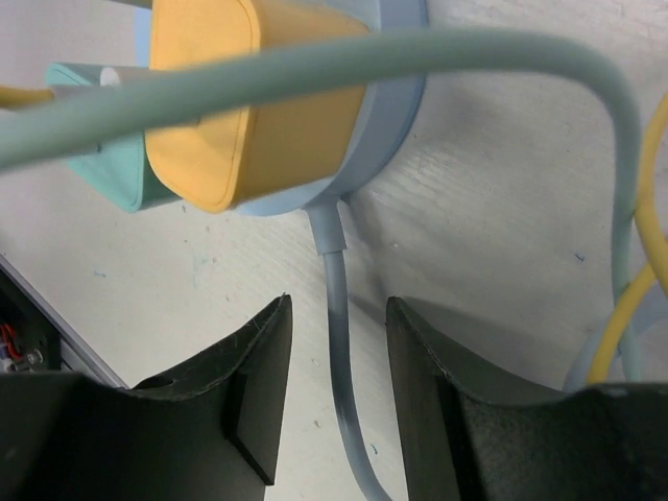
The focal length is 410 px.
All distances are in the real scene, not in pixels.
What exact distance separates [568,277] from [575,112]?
0.148ft

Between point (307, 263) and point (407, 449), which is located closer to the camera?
point (407, 449)

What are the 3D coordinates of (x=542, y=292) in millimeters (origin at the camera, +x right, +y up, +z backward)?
(60, -11, -123)

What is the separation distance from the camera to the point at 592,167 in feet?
0.349

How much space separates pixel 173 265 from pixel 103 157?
0.428 ft

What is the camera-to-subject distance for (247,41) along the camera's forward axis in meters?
0.068

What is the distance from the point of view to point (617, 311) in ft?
0.368

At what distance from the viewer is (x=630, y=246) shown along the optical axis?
0.107m

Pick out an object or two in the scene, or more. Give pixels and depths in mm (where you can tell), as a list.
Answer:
- thin yellow wire [626,313]
- socket [391,84]
- teal plug [123,172]: 98 mm
- orange-yellow plug [248,141]: 78 mm
- thick grey cord [313,68]

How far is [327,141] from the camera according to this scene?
101mm

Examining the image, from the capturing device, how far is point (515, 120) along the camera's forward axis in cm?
11.3

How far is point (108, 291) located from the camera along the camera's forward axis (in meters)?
0.277

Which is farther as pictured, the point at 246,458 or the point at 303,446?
the point at 303,446

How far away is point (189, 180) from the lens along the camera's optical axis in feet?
0.282

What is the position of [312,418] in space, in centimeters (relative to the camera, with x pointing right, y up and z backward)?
(-1.4, -7.8, -19.9)

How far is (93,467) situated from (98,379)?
34.6 centimetres

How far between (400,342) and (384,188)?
0.177ft

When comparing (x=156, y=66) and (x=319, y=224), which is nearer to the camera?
(x=156, y=66)
